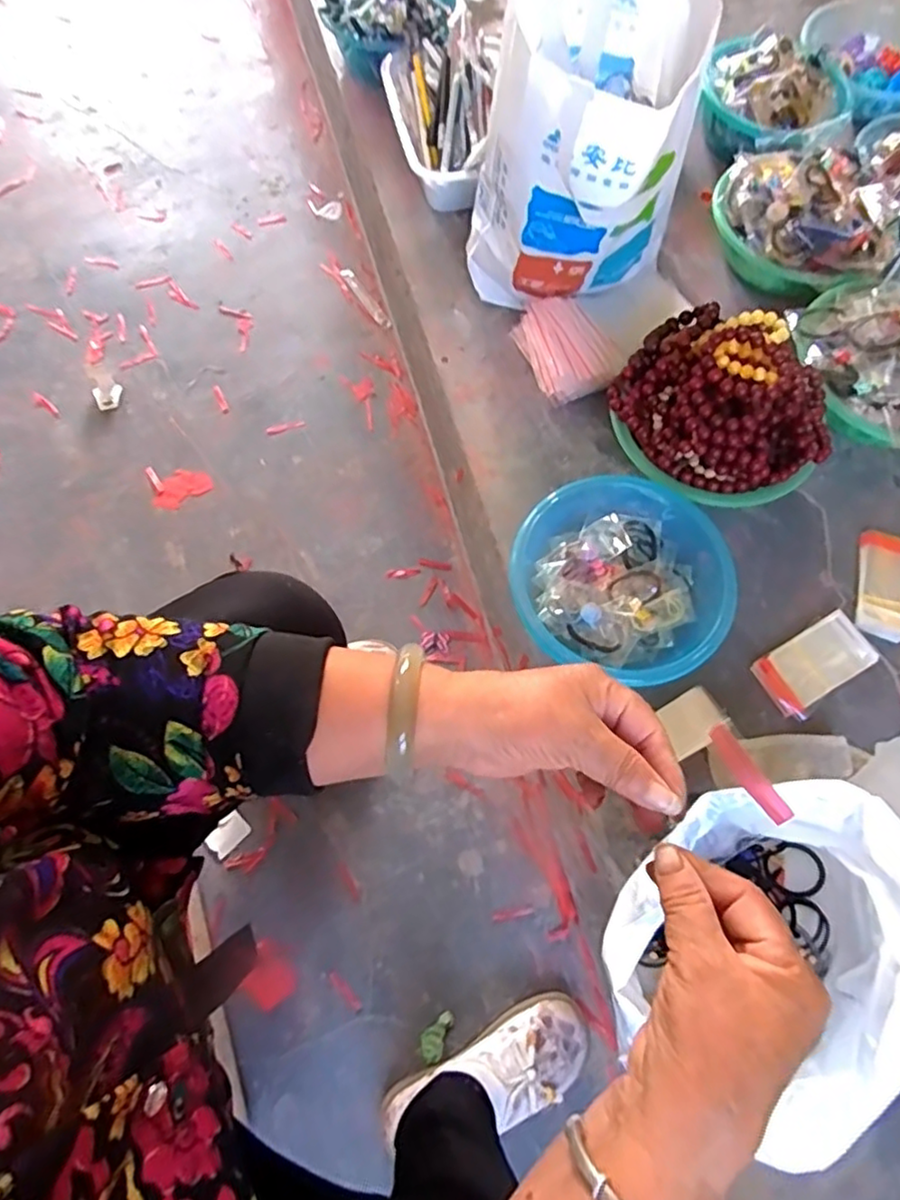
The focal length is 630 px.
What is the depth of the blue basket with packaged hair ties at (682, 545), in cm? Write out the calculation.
Edges: (508, 582), (738, 582)
Physical span ≈ 24.8 cm
Span in pixels = 738 - 508 = 230 px
Depth = focal length * physical span / span in pixels = 630 * 24.8 / 230 = 67.9 cm
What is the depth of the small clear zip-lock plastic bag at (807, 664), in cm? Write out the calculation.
Edges: (770, 697), (859, 630)
Physical span ≈ 12.0 cm
Span in pixels = sqrt((859 - 770)^2 + (697 - 630)^2) = 111 px
Depth = focal length * physical span / span in pixels = 630 * 12.0 / 111 = 68.1 cm
